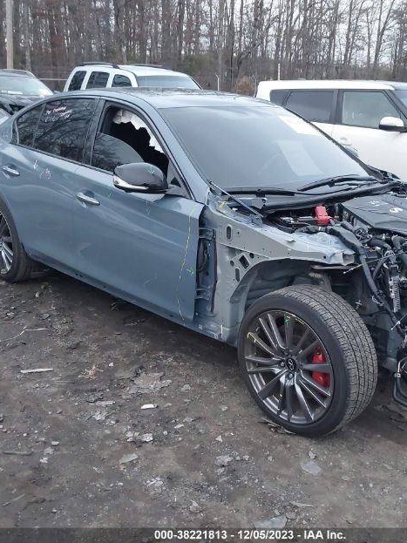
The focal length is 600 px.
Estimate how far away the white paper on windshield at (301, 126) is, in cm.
491.4
